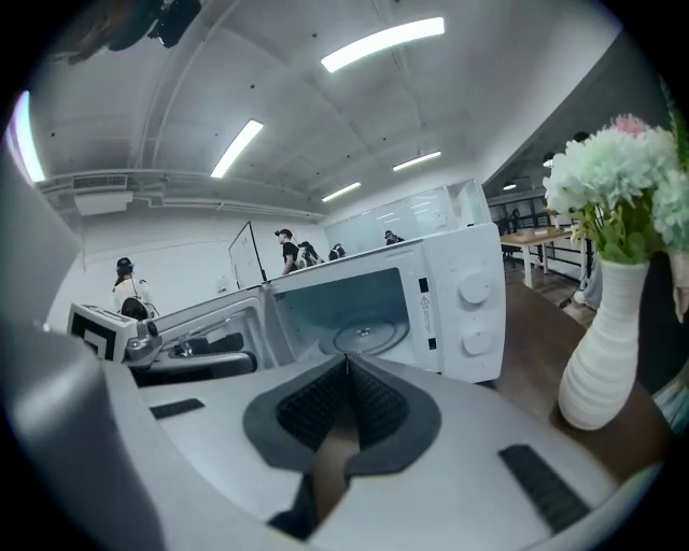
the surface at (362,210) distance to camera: 17 ft
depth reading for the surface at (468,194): 12 ft
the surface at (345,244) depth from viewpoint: 18 ft
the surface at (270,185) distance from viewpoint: 11 ft
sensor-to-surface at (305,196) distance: 15 ft
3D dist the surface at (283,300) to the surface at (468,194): 18 ft
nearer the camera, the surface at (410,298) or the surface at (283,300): the surface at (410,298)
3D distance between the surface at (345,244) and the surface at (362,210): 4 ft
